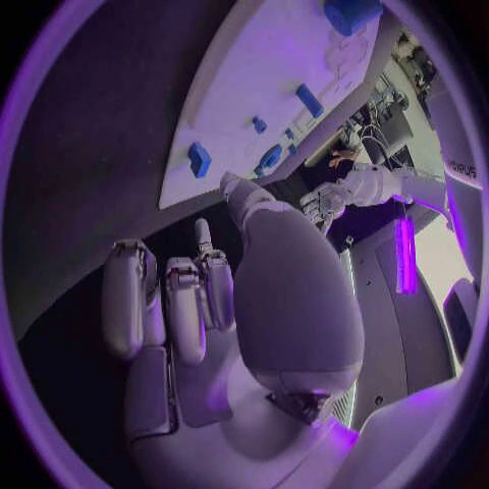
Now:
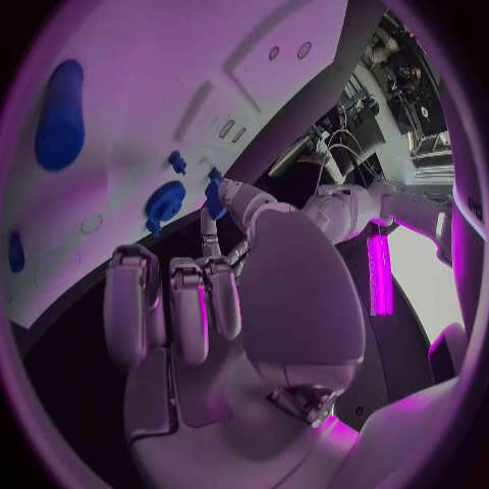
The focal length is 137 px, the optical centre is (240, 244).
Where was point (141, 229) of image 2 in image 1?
[247, 174]
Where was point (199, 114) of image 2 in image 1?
[304, 114]
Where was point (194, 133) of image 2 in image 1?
[298, 122]
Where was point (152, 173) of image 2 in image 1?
[275, 136]
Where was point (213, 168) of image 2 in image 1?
[290, 144]
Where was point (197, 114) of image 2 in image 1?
[304, 113]
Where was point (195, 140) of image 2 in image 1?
[297, 125]
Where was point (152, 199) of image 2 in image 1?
[267, 152]
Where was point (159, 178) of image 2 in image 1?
[274, 141]
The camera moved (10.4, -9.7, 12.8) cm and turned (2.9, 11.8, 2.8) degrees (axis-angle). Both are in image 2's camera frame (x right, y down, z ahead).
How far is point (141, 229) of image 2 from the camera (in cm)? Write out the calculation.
Match in image 1: (247, 174)
Lens distortion: too large to triangulate
Depth by eye ≈ 18.3 cm
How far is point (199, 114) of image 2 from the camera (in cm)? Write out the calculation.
Match in image 1: (304, 114)
Lens distortion: too large to triangulate
Depth by eye ≈ 9.7 cm
